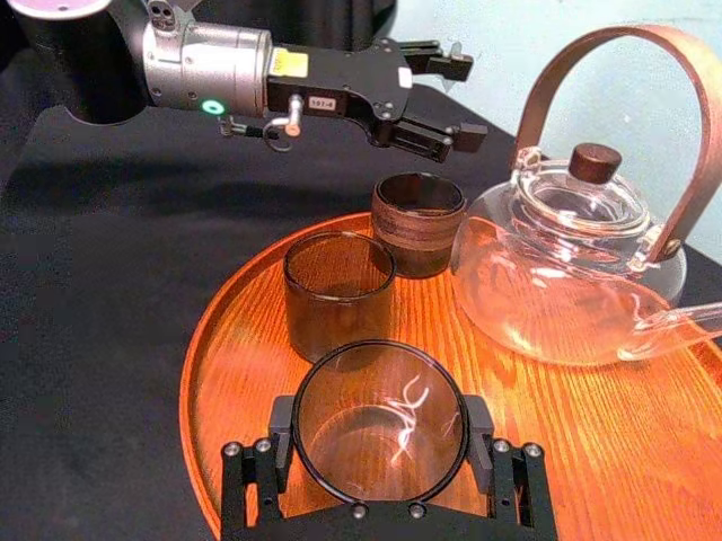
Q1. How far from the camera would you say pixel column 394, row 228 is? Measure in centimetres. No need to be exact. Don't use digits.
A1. thirty-two centimetres

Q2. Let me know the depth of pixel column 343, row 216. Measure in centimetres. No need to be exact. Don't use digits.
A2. thirty-nine centimetres

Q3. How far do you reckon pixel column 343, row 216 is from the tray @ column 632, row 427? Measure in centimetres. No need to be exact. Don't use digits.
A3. twenty-six centimetres

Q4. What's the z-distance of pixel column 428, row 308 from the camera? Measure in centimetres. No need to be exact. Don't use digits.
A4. thirty-two centimetres

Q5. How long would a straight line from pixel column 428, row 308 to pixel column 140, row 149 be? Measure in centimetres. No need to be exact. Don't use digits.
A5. forty centimetres

